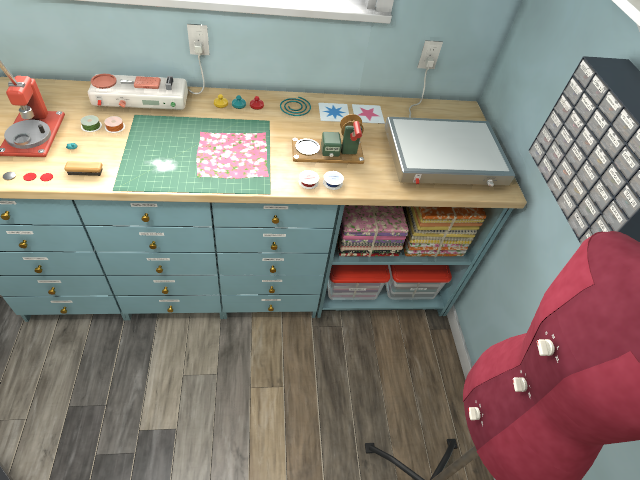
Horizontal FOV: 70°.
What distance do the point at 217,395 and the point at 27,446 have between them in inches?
28.48

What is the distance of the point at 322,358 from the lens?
2.13 metres

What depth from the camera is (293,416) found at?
1.95m

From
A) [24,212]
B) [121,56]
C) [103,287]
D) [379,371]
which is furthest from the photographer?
[379,371]

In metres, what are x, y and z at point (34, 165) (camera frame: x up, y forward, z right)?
(0.242, 1.498, -0.928)

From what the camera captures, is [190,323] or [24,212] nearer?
[24,212]

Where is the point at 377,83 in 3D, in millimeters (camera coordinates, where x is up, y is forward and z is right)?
(661, 1945, 243)

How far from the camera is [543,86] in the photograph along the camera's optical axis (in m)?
1.59

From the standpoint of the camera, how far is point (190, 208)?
1.57 metres

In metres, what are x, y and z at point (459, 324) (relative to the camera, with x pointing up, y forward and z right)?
(-0.407, 2.221, 0.673)

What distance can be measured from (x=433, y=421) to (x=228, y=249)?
1.15 m

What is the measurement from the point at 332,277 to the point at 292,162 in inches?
24.99

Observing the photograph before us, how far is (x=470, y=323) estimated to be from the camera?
2.12 m

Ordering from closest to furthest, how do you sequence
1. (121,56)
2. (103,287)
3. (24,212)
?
(24,212) < (121,56) < (103,287)

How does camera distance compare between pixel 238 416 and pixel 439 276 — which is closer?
pixel 238 416

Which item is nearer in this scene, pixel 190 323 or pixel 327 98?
pixel 327 98

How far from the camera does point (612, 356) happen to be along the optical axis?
2.380 ft

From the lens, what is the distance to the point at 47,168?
1495 mm

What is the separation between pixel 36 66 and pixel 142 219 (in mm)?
803

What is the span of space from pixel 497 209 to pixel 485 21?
2.377 ft

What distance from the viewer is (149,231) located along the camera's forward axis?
164.6cm

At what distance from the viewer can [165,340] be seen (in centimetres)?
209.9

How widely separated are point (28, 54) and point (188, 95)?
0.60 metres
